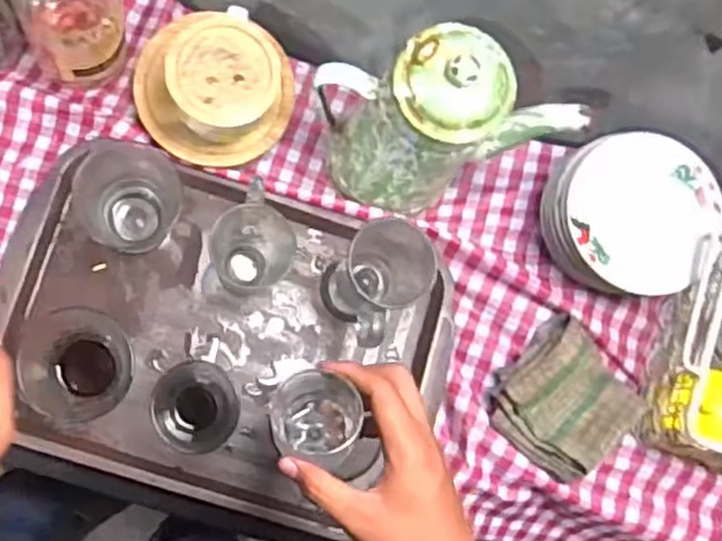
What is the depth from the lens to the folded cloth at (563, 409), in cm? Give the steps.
Opposite edges: (517, 357), (614, 450)
Physical size across the view ~ 12.8 cm
Apparent size = sqrt((614 - 517)**2 + (450 - 357)**2) = 134 px
Focal length ~ 710 px
Distance = focal length * physical size / apparent size = 710 * 12.8 / 134 = 67.8 cm
